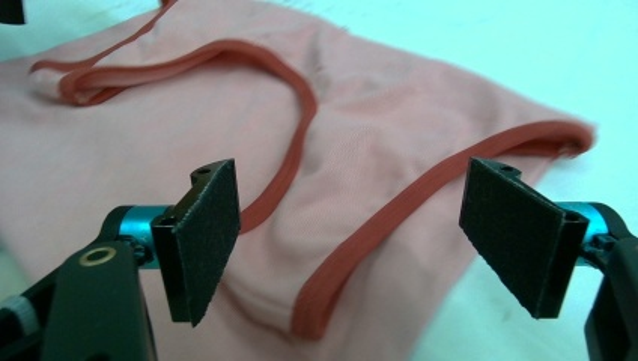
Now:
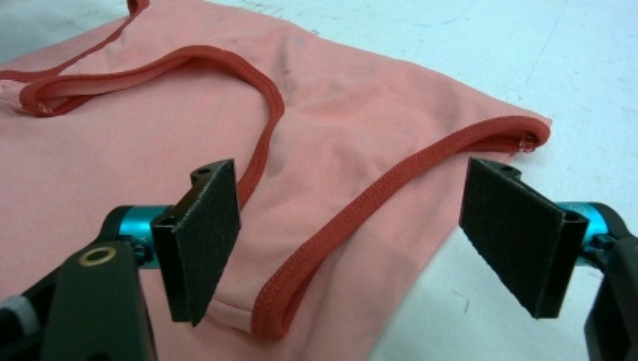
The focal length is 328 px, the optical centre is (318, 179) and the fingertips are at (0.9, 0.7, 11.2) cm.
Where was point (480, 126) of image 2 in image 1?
[519, 130]
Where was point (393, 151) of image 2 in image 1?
[430, 152]
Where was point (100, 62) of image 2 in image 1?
[133, 53]
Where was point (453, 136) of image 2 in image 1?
[491, 139]
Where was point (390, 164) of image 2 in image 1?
[427, 166]
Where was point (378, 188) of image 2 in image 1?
[415, 190]
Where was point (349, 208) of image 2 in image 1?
[385, 209]
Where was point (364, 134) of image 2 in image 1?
[400, 134]
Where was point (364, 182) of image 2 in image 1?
[401, 183]
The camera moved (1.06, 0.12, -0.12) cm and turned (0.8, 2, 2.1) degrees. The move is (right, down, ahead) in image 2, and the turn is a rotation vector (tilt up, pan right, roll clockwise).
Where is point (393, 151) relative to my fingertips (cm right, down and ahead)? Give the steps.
In image 1: (430, 152)
Lens distortion: small
Without the rotation = (430, 152) rotated by (-0.8, -2, -2.1) degrees = (416, 153)
Parallax in x = 416 - 393 = 23 px
Pixels from centre = 416 - 318 = 98 px
Depth = (focal length × move right - pixels from centre × move ahead) / parallax = (328 × 1.06 - 98 × (-0.12)) / 23 = (347.68 - (-11.76)) / 23 = 359.44 / 23 = 15.6 cm
Right of the camera = (x - centre x) × depth / focal length = (393 - 318) × 15.6 / 328 = 3.6 cm
Down from the camera = (y - centre y) × depth / focal length = (151 - 179) × 15.6 / 328 = -1.3 cm
From the fingertips = (right, down, depth) - fingertips = (3.6, -1.3, 15.6) - (0.9, 0.7, 11.2) = (2.7, -2.0, 4.4) cm
Would closing now pinch that exact spot? no
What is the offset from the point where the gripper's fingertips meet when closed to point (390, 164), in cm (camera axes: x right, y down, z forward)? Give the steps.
In image 1: (427, 166)
Lens distortion: small
Without the rotation = (427, 166) rotated by (-0.8, -2, -2.1) degrees = (414, 167)
Parallax in x = 414 - 390 = 24 px
Pixels from centre = 414 - 318 = 96 px
Depth = (focal length × move right - pixels from centre × move ahead) / parallax = (328 × 1.06 - 96 × (-0.12)) / 24 = (347.68 - (-11.52)) / 24 = 359.2 / 24 = 15.0 cm
Right of the camera = (x - centre x) × depth / focal length = (390 - 318) × 15.0 / 328 = 3.3 cm
Down from the camera = (y - centre y) × depth / focal length = (164 - 179) × 15.0 / 328 = -0.7 cm
From the fingertips = (right, down, depth) - fingertips = (3.3, -0.7, 15.0) - (0.9, 0.7, 11.2) = (2.4, -1.4, 3.8) cm
Would closing now pinch that exact spot? no
